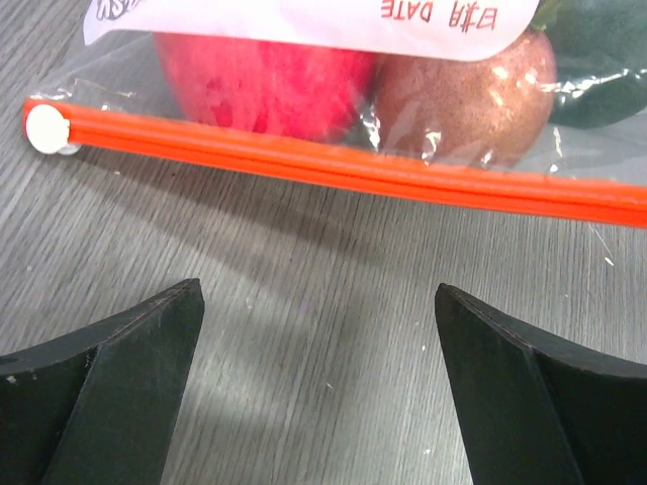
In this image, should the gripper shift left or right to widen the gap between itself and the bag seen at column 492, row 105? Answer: left
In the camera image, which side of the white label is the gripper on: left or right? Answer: left
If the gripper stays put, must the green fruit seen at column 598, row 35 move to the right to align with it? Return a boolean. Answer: false
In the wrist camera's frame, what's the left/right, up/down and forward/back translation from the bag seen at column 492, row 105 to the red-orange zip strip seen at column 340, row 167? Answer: left 4.2 centimetres, down 1.6 centimetres and forward 0.7 centimetres
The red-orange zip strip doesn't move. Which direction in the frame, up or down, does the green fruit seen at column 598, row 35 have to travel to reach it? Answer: down
